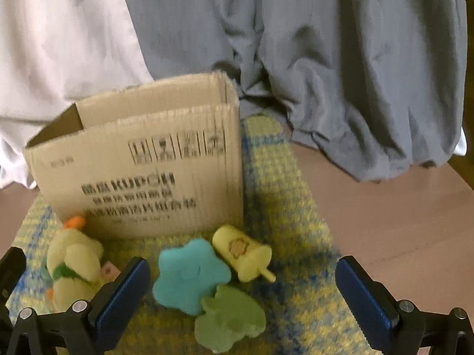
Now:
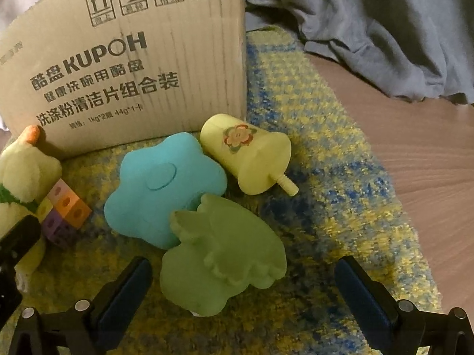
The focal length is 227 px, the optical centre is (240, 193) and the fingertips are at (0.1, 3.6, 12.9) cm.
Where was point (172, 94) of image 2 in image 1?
[192, 211]
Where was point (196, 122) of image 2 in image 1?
[207, 226]
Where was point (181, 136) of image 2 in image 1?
[200, 242]
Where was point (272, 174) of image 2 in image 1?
[259, 269]
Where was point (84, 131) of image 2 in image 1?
[123, 226]
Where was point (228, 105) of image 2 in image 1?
[230, 216]
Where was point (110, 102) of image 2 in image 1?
[146, 212]
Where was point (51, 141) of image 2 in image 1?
[95, 227]
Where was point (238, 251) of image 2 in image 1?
[239, 318]
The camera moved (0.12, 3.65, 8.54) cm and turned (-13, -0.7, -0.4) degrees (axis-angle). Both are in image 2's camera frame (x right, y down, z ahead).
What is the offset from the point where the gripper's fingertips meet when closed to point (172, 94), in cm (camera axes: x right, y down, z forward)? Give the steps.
Match in image 1: (192, 211)
Lens distortion: too large to triangulate
Depth ≈ 14.6 cm
Right of the camera ≈ -4.9 cm
Down from the camera ≈ -7.1 cm
Offset = (right, down, depth) - fingertips = (-4.9, -7.1, 14.6) - (0.1, 3.6, 12.9) = (-5.0, -10.7, 1.7) cm
Between the fingers? no
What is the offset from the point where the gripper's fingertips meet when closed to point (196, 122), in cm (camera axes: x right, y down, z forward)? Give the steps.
Match in image 1: (207, 226)
Lens distortion: too large to triangulate
Depth ≈ 17.3 cm
Right of the camera ≈ -3.6 cm
Down from the camera ≈ -5.7 cm
Offset = (right, down, depth) - fingertips = (-3.6, -5.7, 17.3) - (0.1, 3.6, 12.9) = (-3.7, -9.3, 4.4) cm
Between the fingers? no
